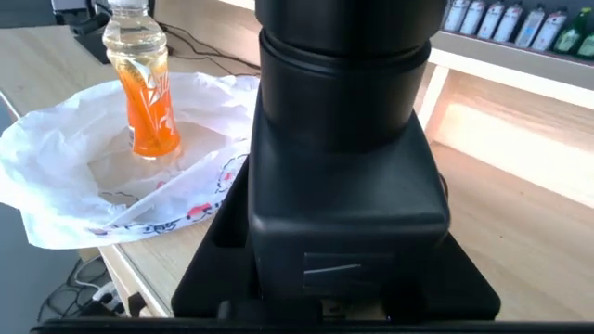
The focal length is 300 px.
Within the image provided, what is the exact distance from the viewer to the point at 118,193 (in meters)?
0.343

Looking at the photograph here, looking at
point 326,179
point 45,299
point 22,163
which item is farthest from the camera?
point 45,299

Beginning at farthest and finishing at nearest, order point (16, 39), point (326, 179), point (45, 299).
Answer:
point (45, 299), point (16, 39), point (326, 179)

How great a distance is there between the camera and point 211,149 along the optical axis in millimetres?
427

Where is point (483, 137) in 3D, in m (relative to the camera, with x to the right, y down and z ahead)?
(0.287, -0.044, 0.465)

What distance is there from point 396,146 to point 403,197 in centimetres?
1.4

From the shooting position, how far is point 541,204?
409mm

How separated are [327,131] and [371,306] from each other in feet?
0.159

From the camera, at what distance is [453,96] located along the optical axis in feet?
1.524

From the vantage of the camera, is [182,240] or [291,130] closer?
[291,130]

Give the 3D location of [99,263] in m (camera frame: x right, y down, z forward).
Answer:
(-0.849, 0.419, 1.305)

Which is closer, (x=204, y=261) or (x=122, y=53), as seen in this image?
(x=204, y=261)

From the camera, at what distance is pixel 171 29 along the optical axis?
3.006 ft

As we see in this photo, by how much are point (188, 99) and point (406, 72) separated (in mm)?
455

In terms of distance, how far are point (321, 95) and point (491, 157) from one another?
50.4 cm

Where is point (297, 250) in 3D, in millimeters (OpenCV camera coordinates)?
(0, 18, 65)

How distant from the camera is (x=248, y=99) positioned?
0.428 meters

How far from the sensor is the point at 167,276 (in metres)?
0.280

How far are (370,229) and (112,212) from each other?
30.2 cm

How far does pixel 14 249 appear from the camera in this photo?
52.84 inches

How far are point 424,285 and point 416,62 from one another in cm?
5.0

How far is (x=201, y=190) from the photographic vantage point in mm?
344

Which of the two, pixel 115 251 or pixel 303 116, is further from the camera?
pixel 115 251
